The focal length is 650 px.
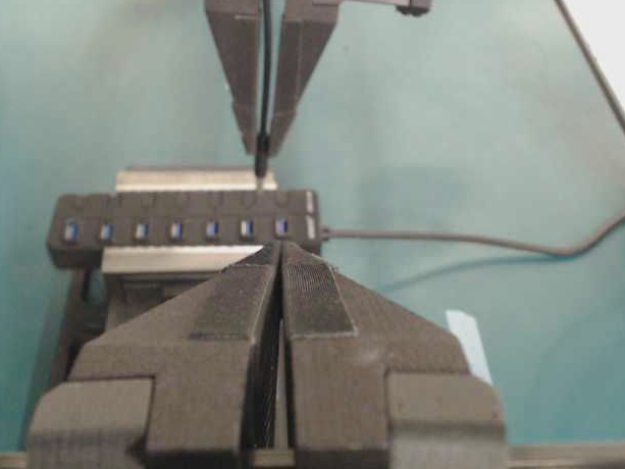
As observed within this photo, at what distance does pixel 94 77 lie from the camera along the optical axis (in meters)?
0.559

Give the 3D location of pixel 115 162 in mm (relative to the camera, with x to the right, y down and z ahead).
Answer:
(-151, -55, 495)

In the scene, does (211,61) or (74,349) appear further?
(211,61)

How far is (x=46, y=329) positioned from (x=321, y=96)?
29.5cm

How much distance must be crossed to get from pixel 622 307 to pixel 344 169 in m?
0.217

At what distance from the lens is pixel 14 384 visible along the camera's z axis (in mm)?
376

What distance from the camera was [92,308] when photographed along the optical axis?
15.99 inches

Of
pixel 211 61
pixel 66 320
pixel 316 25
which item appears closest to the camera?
pixel 316 25

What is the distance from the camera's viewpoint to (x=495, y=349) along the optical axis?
408 mm

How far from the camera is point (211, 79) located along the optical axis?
566mm

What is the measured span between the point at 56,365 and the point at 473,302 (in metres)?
0.264

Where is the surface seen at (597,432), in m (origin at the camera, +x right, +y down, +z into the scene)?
(0.164, 0.114, 0.376)

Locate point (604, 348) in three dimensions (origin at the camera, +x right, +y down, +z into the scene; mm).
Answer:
(184, 72, 412)

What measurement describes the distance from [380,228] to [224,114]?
0.557 ft

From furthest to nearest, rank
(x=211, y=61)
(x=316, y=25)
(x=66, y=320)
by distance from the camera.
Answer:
(x=211, y=61) > (x=66, y=320) > (x=316, y=25)

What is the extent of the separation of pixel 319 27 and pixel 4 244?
281mm

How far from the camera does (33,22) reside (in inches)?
23.91

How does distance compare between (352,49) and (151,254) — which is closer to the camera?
(151,254)

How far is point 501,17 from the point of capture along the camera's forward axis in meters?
0.651

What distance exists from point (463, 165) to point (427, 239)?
9.5 centimetres

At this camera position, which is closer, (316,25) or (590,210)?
(316,25)

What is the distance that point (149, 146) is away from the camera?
508 millimetres

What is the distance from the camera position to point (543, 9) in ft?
2.181
